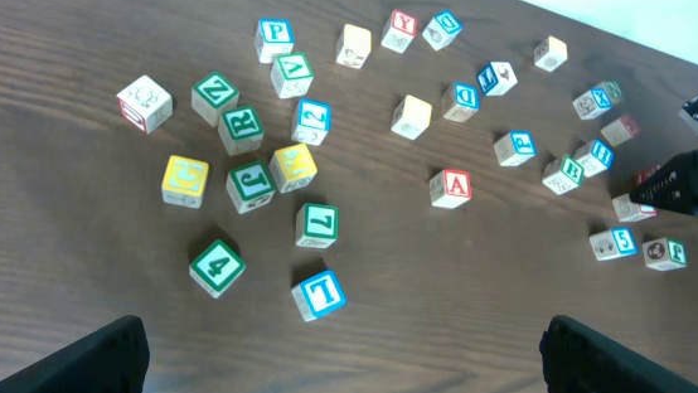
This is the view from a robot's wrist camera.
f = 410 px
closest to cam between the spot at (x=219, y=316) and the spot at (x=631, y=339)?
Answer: the spot at (x=219, y=316)
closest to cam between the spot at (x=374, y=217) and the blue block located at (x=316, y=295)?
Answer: the blue block located at (x=316, y=295)
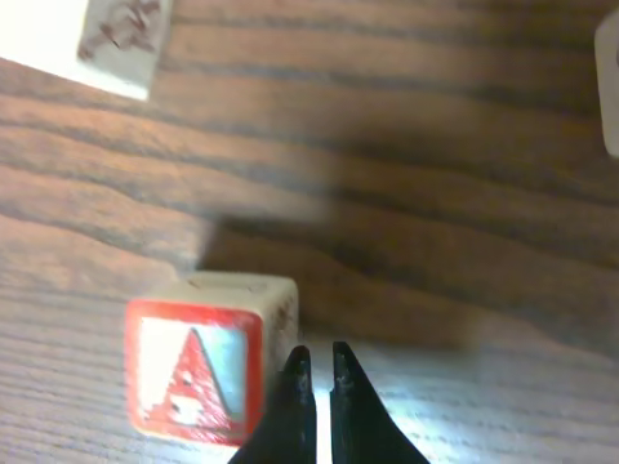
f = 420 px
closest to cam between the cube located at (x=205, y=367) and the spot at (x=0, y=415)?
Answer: the cube located at (x=205, y=367)
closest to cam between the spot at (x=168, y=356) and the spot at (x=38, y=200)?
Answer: the spot at (x=168, y=356)
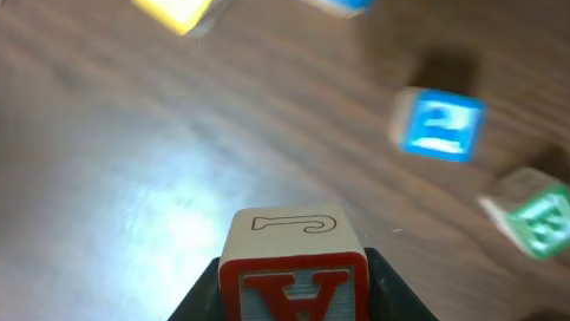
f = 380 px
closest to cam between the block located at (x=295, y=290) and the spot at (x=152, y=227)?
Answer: the block located at (x=295, y=290)
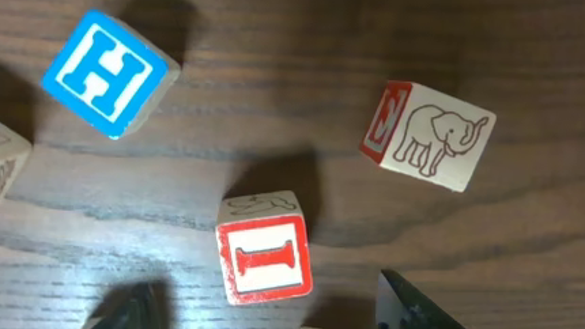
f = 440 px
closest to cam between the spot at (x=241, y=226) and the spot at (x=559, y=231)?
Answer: the spot at (x=241, y=226)
